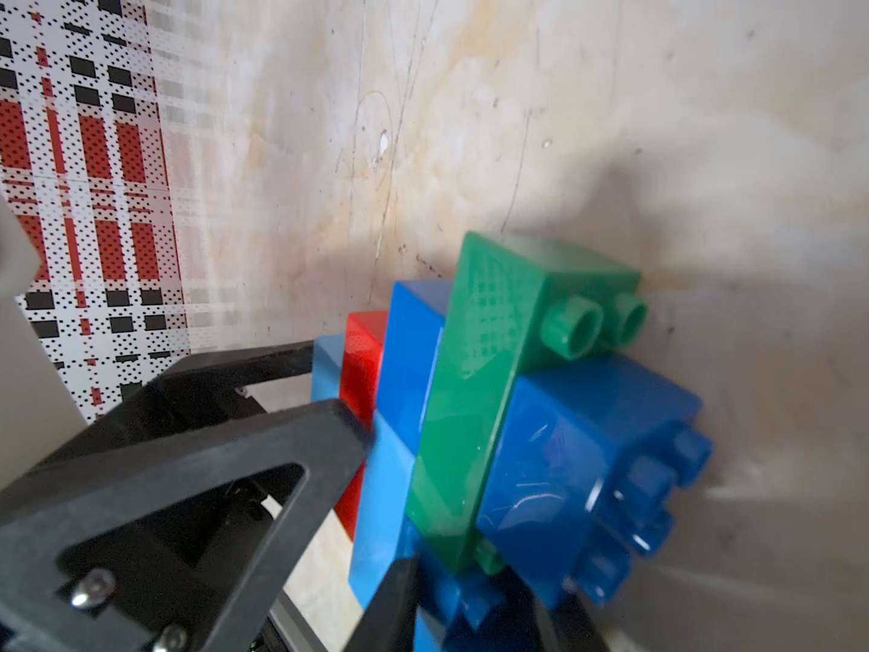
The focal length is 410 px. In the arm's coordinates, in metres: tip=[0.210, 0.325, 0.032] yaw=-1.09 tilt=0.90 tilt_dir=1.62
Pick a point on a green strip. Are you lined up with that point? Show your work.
Green strip: pixel (488, 389)
Spot straight below the gripper: (471, 590)
Error right in the picture ≈ 0.015 m
Error up in the picture ≈ 0.048 m
Picture right, in the arm's axes = (cos(yaw), sin(yaw)) = (cos(-1.09), sin(-1.09)) = (0.462, -0.887)
Picture up, in the arm's axes = (-sin(yaw), cos(yaw)) = (0.887, 0.462)
Move = error right × picture right + error up × picture up = 0.015 × (0.462, -0.887) + 0.048 × (0.887, 0.462) = (0.050, 0.009) m
Target = tip + move = (0.210, 0.325) + (0.050, 0.009) = (0.260, 0.334) m
Length of the move = √(0.050² + 0.009²) = 0.051 m
Lined up (within 0.02 m)? 0.051 ≥ 0.02, so no
